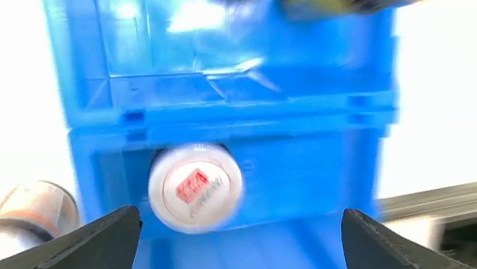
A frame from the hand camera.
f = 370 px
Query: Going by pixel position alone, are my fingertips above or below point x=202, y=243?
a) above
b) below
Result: a
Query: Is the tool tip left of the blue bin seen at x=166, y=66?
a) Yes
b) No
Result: b
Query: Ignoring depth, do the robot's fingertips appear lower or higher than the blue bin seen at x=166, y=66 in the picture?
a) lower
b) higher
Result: a
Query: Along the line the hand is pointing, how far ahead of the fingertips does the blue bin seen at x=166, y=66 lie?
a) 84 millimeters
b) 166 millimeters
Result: b
